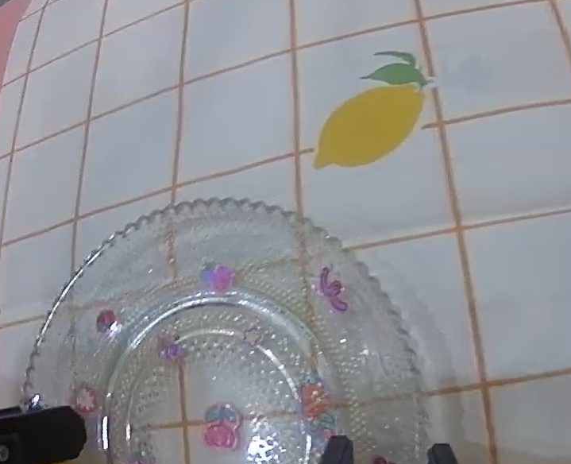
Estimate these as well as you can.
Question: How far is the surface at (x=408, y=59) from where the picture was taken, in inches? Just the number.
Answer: 9

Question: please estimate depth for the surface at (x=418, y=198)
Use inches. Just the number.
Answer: 8

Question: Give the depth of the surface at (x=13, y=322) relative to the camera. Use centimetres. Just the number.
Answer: 27

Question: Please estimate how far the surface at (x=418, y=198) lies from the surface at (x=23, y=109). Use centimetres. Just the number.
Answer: 24

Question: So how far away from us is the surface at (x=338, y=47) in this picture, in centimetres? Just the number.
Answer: 25

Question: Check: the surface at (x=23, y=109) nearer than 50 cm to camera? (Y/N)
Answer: Y.

